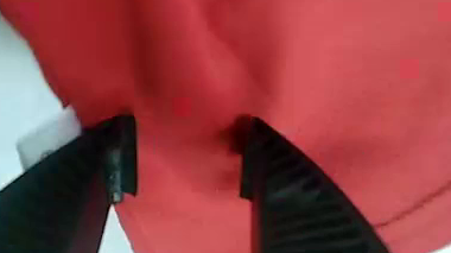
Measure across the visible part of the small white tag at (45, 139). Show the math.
Real size ≈ 1.8 cm
Opposite edges: (21, 156), (77, 118)
Apparent size = √((77 − 21)² + (156 − 118)²) = 68 px
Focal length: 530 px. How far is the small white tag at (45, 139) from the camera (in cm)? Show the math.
Distance from the camera = focal length × real size ÷ apparent size = 530 × 1.8 ÷ 68 = 14.0 cm
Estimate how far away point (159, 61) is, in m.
0.137
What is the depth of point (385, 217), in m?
0.158
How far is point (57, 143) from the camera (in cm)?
14.3
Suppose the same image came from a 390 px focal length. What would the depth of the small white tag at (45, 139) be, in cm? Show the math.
Distance from the camera = focal length × real size ÷ apparent size = 390 × 1.8 ÷ 68 = 10.3 cm
